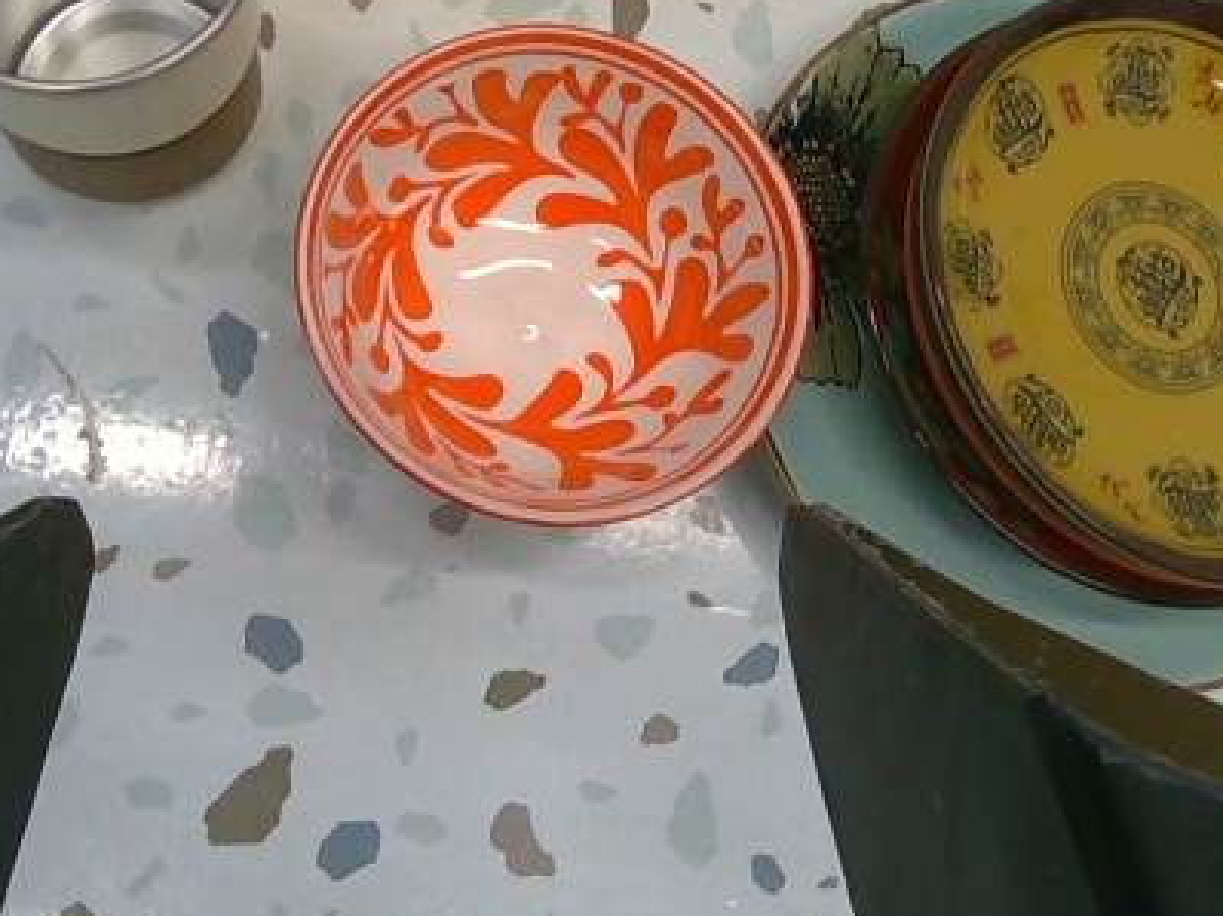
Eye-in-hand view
If the robot picked up the brown-yellow plate at pixel (x=1190, y=261), which horizontal direction would it need to carry it to reach the red-patterned white bowl at pixel (x=556, y=249)?
Left

Considering only width, is the red-patterned white bowl at pixel (x=556, y=249) too wide to pass between fingers opened to 200 millimetres?
No

